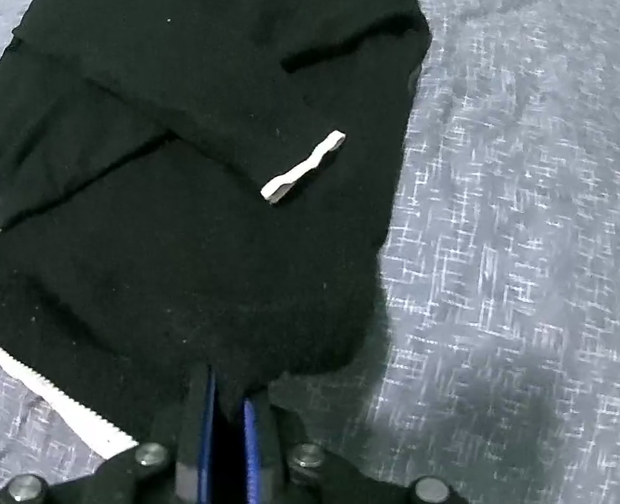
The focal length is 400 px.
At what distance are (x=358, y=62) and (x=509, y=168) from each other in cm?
12.3

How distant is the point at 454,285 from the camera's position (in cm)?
22.0

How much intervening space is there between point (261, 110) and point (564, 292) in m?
0.223

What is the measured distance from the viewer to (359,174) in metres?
0.237

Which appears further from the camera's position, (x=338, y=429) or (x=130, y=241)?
(x=130, y=241)

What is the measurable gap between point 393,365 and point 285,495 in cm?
14.9

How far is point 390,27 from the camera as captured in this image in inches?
10.28

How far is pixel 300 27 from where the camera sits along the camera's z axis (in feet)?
0.873

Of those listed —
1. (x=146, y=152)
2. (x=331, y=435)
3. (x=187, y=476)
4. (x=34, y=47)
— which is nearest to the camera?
(x=187, y=476)

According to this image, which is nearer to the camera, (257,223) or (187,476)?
(187,476)

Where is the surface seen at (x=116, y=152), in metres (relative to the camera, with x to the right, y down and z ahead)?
(-0.141, -0.076, 0.268)

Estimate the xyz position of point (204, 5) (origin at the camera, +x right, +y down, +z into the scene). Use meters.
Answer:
(-0.080, -0.216, 0.293)

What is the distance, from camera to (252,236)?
237 mm

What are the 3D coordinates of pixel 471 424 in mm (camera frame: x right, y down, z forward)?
(92, 90, 192)

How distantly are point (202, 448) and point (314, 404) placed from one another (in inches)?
5.52

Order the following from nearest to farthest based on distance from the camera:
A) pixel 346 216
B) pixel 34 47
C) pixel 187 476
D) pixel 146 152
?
pixel 187 476, pixel 346 216, pixel 146 152, pixel 34 47

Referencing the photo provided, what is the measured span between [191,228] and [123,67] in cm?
14.9

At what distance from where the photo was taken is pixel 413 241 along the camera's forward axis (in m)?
0.231

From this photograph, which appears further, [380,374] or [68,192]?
[68,192]

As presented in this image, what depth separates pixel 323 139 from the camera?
244mm

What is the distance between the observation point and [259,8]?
0.921ft

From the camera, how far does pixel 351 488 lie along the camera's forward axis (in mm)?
68

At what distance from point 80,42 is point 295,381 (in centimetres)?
35.7
